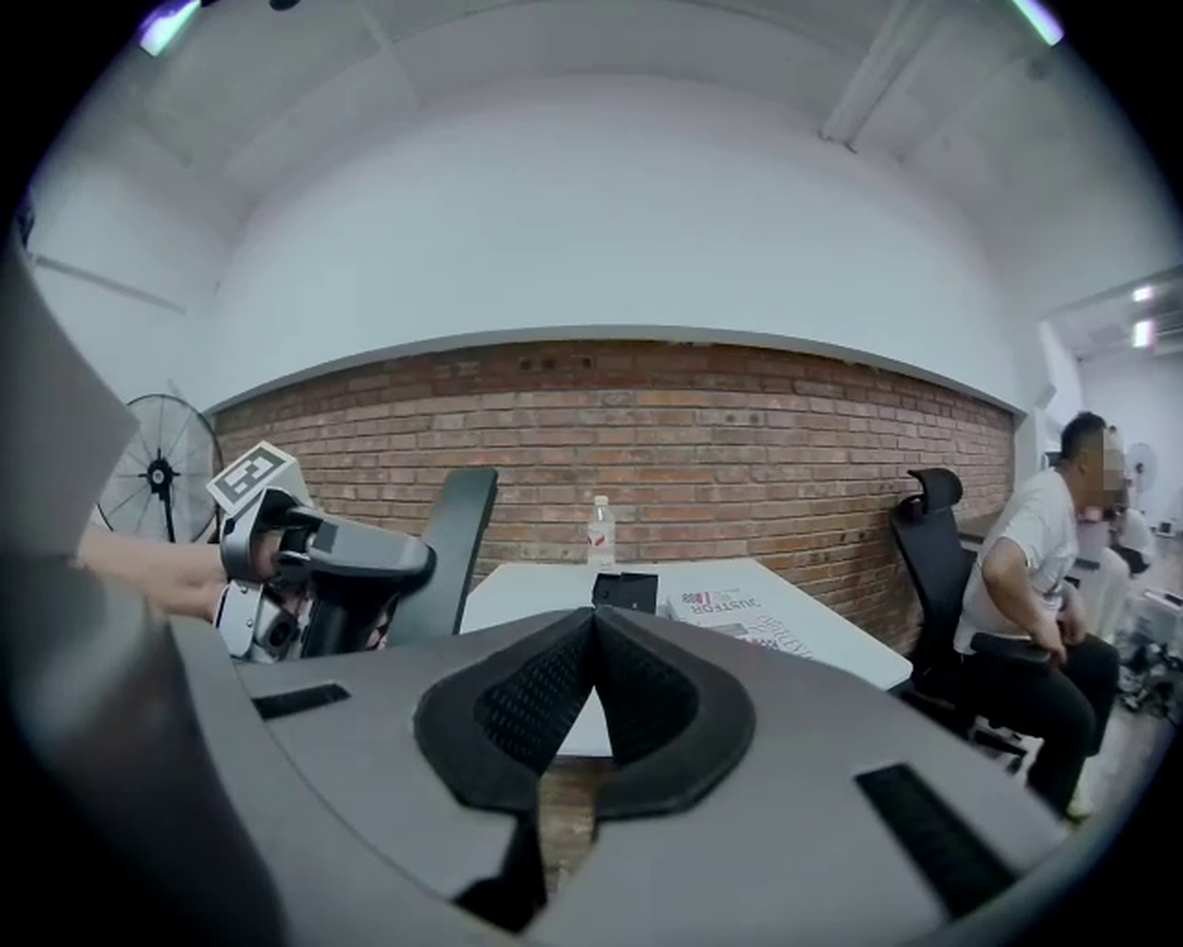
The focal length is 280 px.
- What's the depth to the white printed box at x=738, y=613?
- approx. 0.453 m
